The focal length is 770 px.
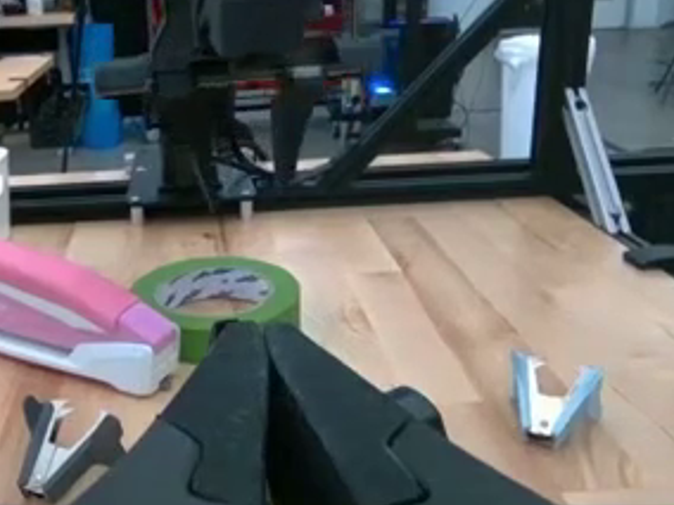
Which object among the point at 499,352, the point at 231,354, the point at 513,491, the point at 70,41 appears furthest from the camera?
the point at 70,41

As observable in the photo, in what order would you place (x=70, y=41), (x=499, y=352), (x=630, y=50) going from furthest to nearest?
(x=630, y=50), (x=70, y=41), (x=499, y=352)

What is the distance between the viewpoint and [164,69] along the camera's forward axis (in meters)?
0.452

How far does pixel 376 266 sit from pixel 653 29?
5644 mm

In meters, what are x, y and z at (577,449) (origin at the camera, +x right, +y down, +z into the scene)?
(0.120, 0.100, 0.422)

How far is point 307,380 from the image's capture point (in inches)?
3.43

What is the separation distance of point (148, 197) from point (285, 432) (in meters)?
0.672

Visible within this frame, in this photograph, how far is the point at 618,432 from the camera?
0.438 meters

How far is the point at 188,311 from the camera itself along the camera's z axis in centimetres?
50.3

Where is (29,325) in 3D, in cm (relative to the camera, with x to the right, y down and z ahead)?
(-19.5, 4.7, 46.4)

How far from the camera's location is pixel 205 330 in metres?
0.476

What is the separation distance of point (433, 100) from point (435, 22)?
3606 mm

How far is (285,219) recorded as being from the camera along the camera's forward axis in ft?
2.464

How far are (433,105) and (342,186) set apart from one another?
5.21 inches

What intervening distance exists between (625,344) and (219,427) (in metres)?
0.497

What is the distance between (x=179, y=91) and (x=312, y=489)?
0.395m

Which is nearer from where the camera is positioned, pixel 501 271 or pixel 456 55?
pixel 501 271

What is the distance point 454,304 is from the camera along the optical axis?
0.580 metres

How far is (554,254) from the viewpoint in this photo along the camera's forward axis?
26.61 inches

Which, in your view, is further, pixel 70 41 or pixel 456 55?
pixel 70 41

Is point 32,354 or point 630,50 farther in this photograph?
point 630,50

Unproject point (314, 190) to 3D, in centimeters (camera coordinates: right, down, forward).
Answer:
(-2.5, -6.2, 77.6)

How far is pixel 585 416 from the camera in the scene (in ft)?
1.472
